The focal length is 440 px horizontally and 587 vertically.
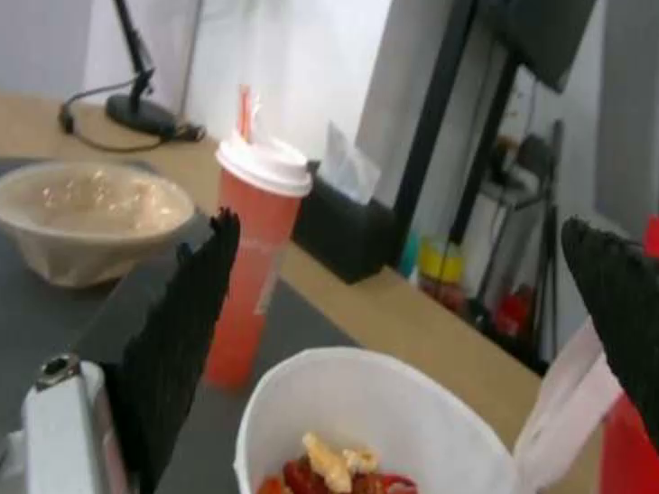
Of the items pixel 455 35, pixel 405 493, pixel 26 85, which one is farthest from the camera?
pixel 26 85

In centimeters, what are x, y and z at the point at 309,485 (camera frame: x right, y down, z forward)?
(-1.6, 14.6, 36.4)

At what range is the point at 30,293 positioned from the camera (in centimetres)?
51.4

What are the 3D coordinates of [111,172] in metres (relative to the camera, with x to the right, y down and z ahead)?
(-0.284, -0.074, 0.597)

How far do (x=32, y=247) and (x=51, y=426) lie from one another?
1.528 feet

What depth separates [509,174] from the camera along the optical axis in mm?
1950

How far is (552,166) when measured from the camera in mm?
2362

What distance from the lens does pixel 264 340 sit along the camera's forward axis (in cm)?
57.7

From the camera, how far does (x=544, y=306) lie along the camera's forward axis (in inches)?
93.94

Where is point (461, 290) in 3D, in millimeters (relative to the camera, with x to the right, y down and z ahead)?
(337, 82, 1092)

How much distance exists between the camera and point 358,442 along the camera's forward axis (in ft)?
1.354

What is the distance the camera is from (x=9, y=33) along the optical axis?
1.210 metres

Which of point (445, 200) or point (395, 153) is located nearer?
point (395, 153)

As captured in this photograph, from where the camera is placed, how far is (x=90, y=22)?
4.384 ft

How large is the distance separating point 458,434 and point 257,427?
18.1 centimetres

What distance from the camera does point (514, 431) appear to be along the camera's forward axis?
60.4 centimetres

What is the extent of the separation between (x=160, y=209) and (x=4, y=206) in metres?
0.167

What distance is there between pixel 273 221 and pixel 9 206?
29.0 centimetres

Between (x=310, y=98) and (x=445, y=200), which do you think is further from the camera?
(x=445, y=200)

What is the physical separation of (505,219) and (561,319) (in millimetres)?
1135

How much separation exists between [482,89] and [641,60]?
0.568 metres

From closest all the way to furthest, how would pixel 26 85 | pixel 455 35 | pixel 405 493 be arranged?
pixel 405 493, pixel 455 35, pixel 26 85

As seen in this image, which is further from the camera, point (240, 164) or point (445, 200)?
point (445, 200)
